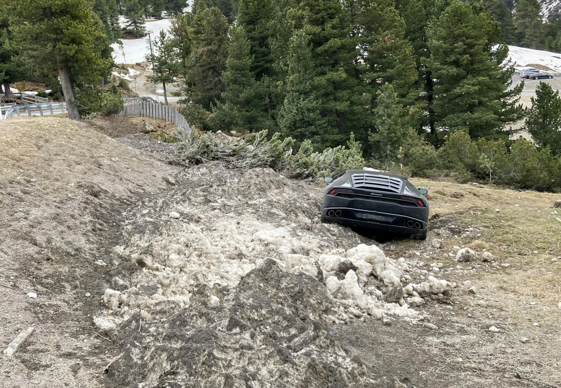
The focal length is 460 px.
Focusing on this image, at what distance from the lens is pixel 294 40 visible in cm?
2541

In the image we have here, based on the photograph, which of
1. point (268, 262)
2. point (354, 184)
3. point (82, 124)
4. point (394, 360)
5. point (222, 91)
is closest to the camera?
point (394, 360)

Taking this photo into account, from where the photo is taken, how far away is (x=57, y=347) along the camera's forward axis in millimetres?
3980

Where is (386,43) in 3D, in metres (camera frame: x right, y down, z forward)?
(6.00, -8.50, 26.19)

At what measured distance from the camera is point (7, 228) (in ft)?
19.8

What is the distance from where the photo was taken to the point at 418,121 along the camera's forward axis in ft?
99.9

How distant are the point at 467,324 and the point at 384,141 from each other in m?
19.1

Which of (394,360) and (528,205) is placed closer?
(394,360)

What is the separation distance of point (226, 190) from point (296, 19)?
2120cm

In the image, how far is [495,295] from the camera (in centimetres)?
604

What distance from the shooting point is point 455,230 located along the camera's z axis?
892 centimetres

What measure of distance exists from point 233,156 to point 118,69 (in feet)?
215

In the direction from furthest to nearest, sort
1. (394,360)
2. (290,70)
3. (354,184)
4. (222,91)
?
1. (222,91)
2. (290,70)
3. (354,184)
4. (394,360)

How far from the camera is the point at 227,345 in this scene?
3.81 m

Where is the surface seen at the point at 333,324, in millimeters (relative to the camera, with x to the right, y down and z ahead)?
(564, 1395, 4945)

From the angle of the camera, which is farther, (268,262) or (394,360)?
(268,262)

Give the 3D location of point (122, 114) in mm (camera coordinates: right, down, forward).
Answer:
(-11773, -5906, 34625)

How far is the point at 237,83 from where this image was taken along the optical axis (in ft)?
102

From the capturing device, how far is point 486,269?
6977mm

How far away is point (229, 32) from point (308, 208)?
79.9ft

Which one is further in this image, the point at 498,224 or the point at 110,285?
the point at 498,224

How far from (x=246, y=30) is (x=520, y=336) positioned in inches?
1234

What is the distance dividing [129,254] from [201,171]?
5.93m
